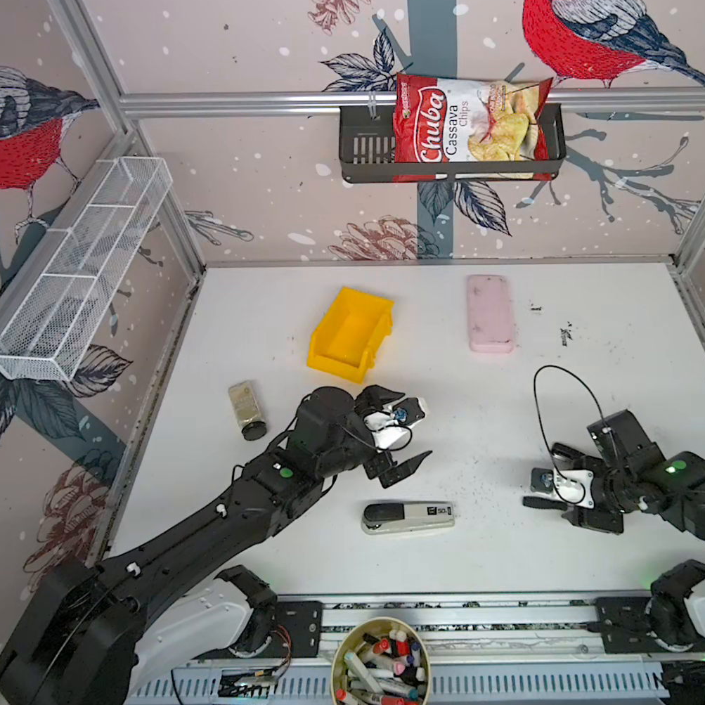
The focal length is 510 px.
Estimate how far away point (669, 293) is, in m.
1.188
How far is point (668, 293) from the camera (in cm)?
118.7
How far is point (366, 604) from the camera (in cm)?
78.1
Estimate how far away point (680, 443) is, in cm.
94.1
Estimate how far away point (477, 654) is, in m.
0.735
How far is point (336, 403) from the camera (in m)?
0.640
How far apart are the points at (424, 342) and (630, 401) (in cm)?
42.2
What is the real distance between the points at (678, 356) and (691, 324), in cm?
11.5
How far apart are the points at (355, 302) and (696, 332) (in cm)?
74.4
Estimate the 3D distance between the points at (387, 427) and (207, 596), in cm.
28.7
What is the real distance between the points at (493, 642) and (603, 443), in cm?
33.6
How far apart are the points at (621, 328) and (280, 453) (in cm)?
78.1
